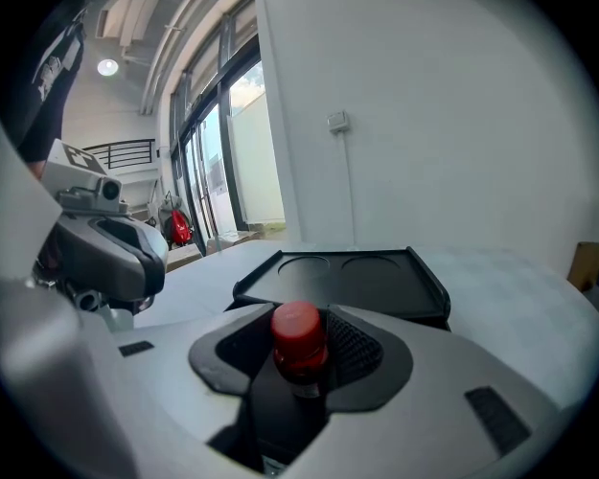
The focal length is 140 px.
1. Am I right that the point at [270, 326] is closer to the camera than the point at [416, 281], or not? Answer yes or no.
yes
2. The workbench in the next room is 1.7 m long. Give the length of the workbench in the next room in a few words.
1.7 m long
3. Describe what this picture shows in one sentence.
A wrist-camera view shows a gripper around a small red-capped bottle over a white table with a black tray, in a bright room with tall windows and another robotic device at the left.
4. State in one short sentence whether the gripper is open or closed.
The gripper is partly open, with its jaws around an object.
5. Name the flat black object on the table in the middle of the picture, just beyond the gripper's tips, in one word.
Tray
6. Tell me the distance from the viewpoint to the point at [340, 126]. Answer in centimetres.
around 52.5 centimetres
